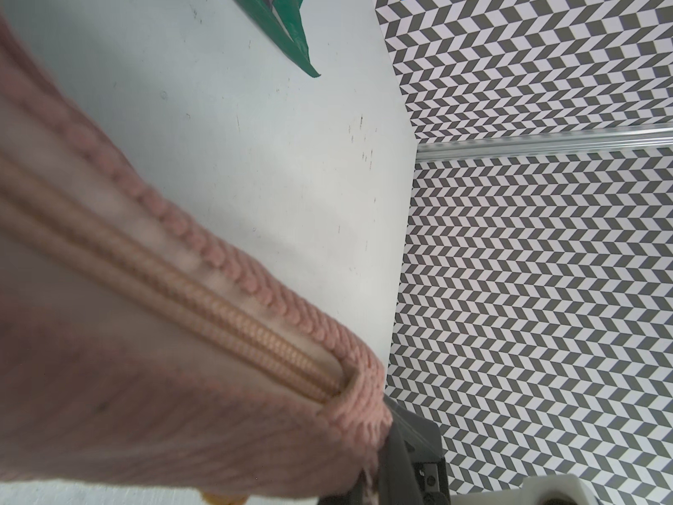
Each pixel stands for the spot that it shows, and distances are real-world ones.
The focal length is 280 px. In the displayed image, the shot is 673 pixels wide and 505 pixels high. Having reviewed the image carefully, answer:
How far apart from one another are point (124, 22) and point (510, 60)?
0.61 meters

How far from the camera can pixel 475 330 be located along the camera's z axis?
2.336 feet

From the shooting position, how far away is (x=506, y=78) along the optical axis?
1.855 feet

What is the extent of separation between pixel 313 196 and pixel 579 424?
74.6 centimetres

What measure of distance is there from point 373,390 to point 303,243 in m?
0.27

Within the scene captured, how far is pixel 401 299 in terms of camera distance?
31.26 inches

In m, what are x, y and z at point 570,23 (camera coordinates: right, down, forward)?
(0.370, -0.340, 0.452)

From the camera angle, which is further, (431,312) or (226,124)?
(431,312)

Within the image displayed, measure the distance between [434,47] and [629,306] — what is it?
647 millimetres

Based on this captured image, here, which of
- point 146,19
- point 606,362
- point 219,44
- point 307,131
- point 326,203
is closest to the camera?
point 146,19

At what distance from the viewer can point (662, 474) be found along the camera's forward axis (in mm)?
539

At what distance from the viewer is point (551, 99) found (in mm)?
599

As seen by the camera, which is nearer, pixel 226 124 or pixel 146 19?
pixel 146 19

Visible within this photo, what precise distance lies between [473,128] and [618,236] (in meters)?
0.39

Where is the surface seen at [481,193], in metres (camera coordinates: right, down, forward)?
(0.380, -0.143, 0.740)

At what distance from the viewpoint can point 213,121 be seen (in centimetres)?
21.6

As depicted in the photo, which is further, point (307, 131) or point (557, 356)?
point (557, 356)

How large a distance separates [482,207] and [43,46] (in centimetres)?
79.3

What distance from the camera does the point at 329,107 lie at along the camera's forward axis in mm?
379

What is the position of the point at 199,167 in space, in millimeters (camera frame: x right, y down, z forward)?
(-99, -57, 208)

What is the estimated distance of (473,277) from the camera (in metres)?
0.73

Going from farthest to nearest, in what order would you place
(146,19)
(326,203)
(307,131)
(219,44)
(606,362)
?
(606,362) → (326,203) → (307,131) → (219,44) → (146,19)

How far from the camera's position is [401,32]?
0.51 m
